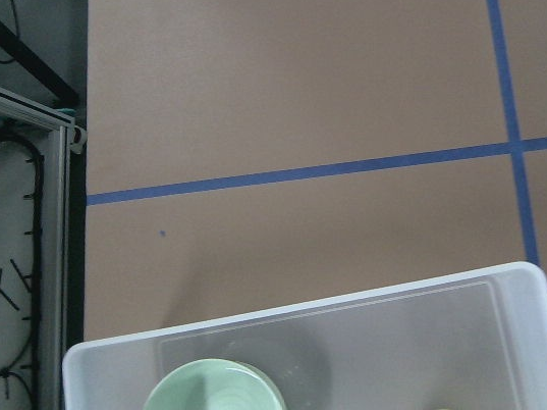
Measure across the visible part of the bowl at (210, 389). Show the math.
Real size ≈ 9.2 cm
Edge pixels: (158, 384), (274, 384)
Size in the image = 274 - 158 = 116 px
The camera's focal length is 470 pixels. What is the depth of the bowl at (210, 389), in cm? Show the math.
Distance = focal length * real size / size in the image = 470 * 9.2 / 116 = 37.3 cm
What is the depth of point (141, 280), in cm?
42.3
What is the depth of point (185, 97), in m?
0.450
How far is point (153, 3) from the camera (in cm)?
47.1
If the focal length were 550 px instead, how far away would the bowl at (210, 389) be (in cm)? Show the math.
Distance = focal length * real size / size in the image = 550 * 9.2 / 116 = 43.6 cm
